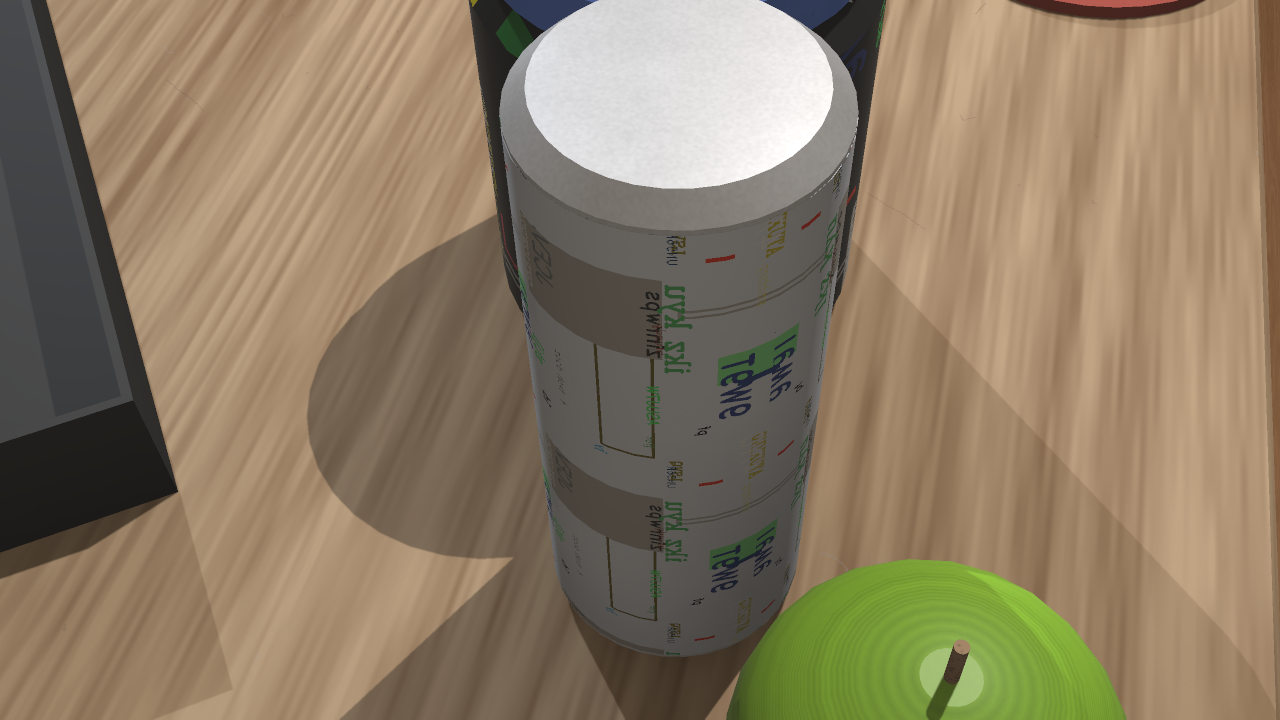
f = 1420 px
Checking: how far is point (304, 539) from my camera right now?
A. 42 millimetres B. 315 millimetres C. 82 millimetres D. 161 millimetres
B

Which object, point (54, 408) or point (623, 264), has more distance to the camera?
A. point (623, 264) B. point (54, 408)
B

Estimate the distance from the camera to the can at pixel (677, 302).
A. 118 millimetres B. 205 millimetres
B

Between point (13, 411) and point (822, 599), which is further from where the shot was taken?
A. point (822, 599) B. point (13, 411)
B

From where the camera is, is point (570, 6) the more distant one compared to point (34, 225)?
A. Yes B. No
B

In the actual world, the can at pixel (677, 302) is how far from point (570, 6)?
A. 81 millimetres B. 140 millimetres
A

